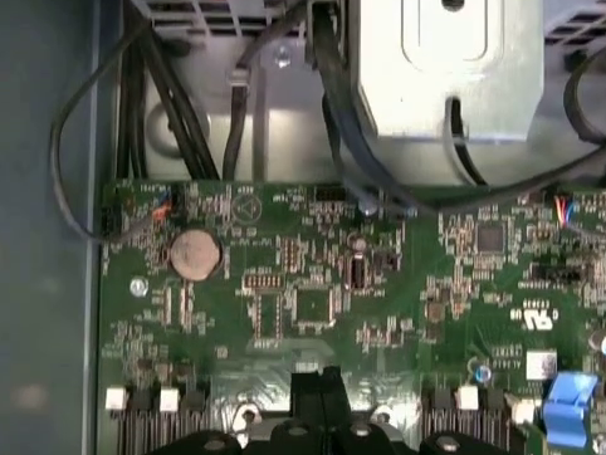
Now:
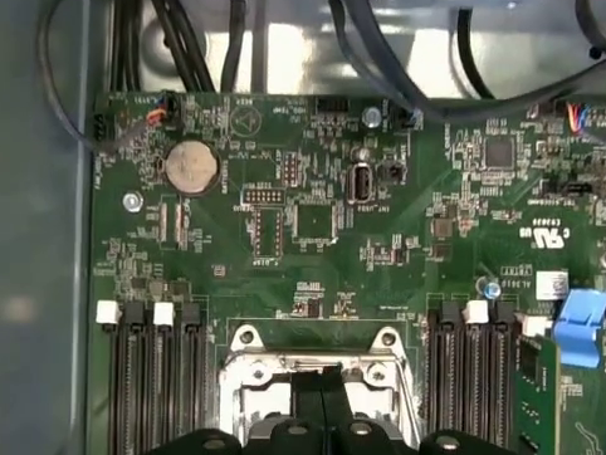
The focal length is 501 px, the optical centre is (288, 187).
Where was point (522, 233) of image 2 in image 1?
[512, 315]
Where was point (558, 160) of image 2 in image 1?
[548, 244]
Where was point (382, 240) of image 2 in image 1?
[378, 323]
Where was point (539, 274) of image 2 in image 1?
[529, 354]
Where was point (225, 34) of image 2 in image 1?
[227, 118]
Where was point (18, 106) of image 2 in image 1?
[31, 222]
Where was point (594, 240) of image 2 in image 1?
[582, 322]
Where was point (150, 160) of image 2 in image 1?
[155, 246]
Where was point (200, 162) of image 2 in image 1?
[203, 251]
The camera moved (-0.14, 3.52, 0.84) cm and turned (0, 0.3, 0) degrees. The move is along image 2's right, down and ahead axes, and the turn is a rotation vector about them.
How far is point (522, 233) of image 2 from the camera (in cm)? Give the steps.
Same point in image 1: (512, 315)
Lens distortion: small
Corrected for the turn = (512, 315) rotated by (0, -0.3, 0) degrees = (509, 315)
Shift in y = 315 − 233 = 82 px
Pixels from centre = 315 − 187 = 128 px
Depth = (focal length × move down − pixels from centre × move ahead) / shift = (501 × 3.52 − 128 × 0.84) / 82 = (1763.52 − 107.52) / 82 = 1656 / 82 = 20.2 cm
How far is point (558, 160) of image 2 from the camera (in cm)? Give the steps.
Same point in image 1: (548, 244)
Lens distortion: small
Corrected for the turn = (548, 244) rotated by (0, -0.3, 0) degrees = (545, 244)
Shift in y = 244 − 160 = 84 px
Pixels from centre = 244 − 187 = 57 px
Depth = (focal length × move down − pixels from centre × move ahead) / shift = (501 × 3.52 − 57 × 0.84) / 84 = (1763.52 − 47.88) / 84 = 1715.64 / 84 = 20.4 cm
